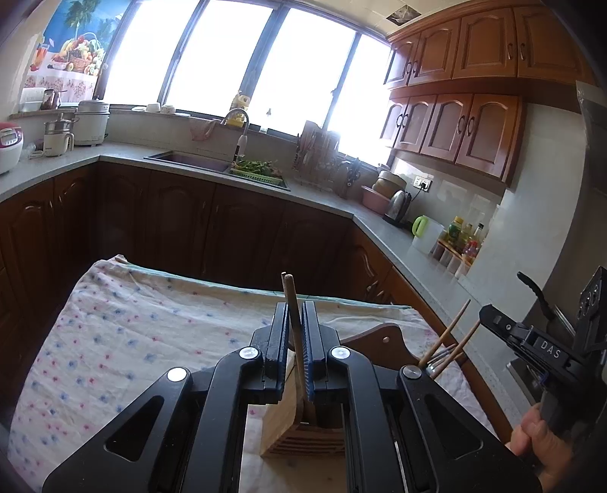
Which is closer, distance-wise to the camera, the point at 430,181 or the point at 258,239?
the point at 258,239

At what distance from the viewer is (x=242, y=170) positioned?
3.897 ft

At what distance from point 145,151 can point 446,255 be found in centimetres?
174.0

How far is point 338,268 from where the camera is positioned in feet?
4.029

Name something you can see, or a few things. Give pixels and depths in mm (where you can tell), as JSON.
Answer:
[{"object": "thin wooden stick", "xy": [294, 326]}, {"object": "wooden holder", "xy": [292, 425], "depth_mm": 135}, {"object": "floral cloth", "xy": [114, 326], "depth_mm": 259}, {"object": "darker wooden board", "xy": [383, 341], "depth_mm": 186}]

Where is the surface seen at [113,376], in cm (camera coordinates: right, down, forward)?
(-22.3, 15.9, 19.6)

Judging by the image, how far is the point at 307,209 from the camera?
116.0 cm

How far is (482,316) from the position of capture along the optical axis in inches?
6.32

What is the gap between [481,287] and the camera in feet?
2.232

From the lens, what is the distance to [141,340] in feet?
0.867

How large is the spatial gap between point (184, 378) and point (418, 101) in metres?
1.668

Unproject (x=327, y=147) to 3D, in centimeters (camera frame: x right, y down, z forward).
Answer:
(22.8, -64.1, 137.5)

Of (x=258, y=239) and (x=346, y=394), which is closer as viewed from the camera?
(x=346, y=394)

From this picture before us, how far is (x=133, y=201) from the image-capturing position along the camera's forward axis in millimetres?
1001

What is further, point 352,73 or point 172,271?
point 352,73

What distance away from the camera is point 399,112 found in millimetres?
1322

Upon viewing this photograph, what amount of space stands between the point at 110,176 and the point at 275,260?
1034 millimetres

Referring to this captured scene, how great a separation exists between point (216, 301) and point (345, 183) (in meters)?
1.322
